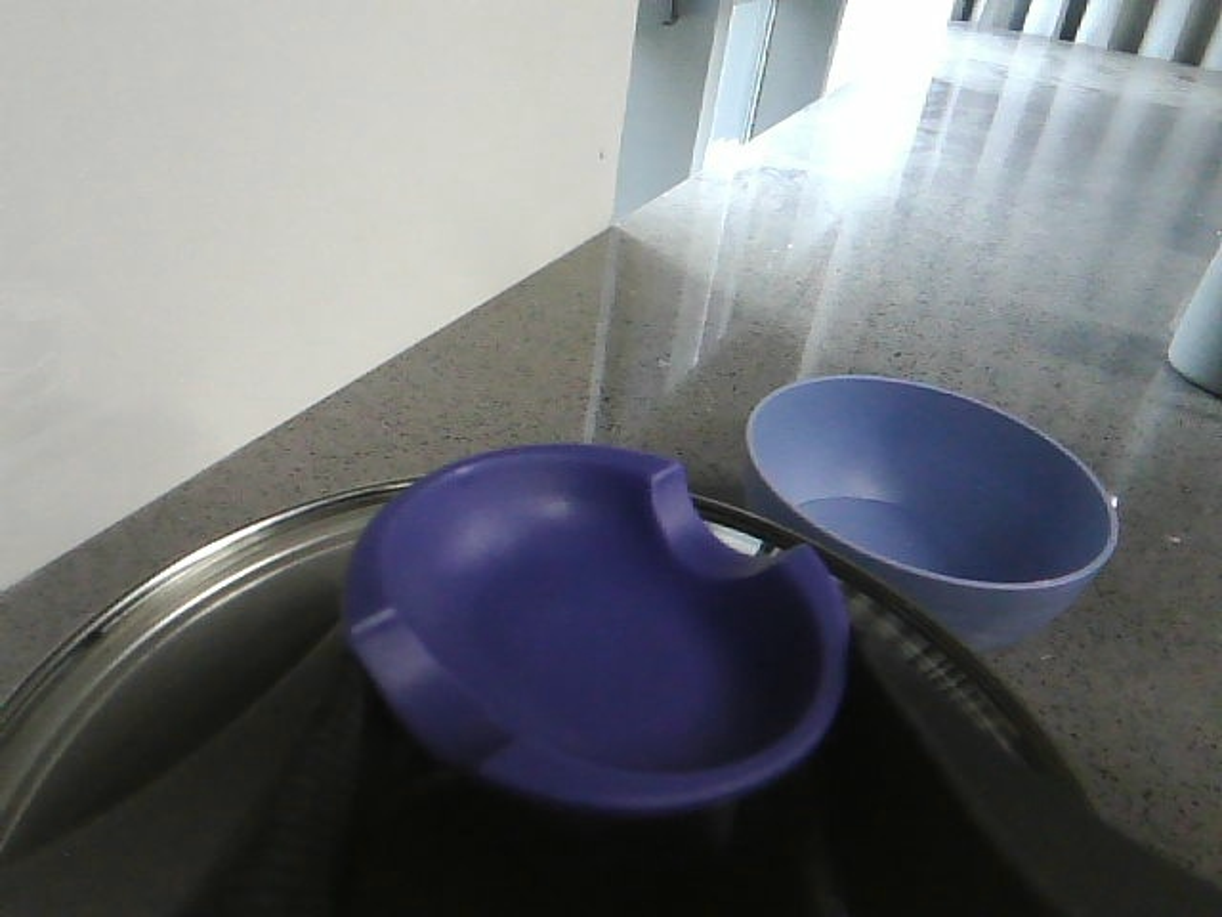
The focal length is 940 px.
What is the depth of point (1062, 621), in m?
0.411
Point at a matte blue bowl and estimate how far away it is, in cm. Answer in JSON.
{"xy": [969, 511], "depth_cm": 44.6}
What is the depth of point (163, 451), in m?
0.392
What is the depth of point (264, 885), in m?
0.073
